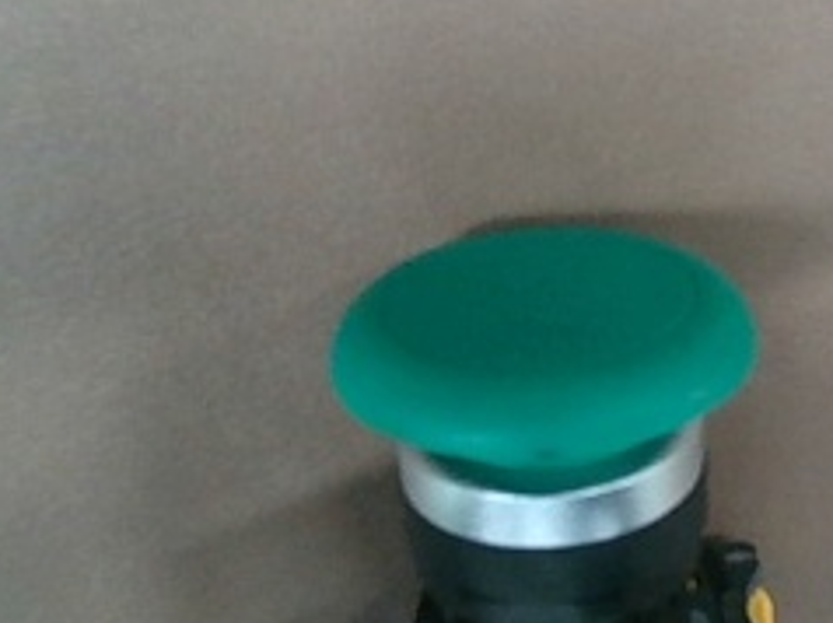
Compared to 20 mm, is the green button located at (540, 362) wider?

yes

What's the range from the camera to the green button located at (540, 362)?

about 117 mm

